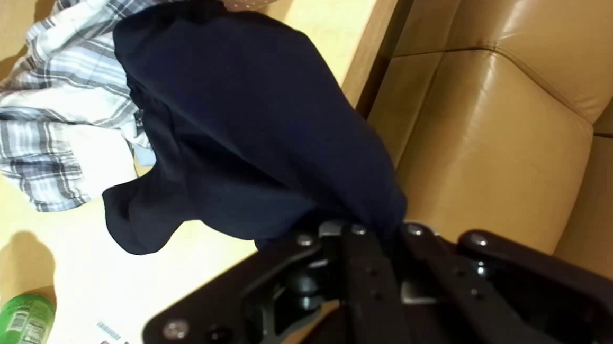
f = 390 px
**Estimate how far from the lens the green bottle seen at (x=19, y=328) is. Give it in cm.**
45.7 centimeters

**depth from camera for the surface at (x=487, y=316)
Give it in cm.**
8.1 centimeters

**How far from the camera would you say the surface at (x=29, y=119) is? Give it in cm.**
46.7 centimeters

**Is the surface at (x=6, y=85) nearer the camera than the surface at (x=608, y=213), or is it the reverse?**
the surface at (x=6, y=85)

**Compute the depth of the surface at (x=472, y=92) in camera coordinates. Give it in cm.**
83.9 centimeters

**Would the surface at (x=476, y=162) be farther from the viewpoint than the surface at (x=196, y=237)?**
yes

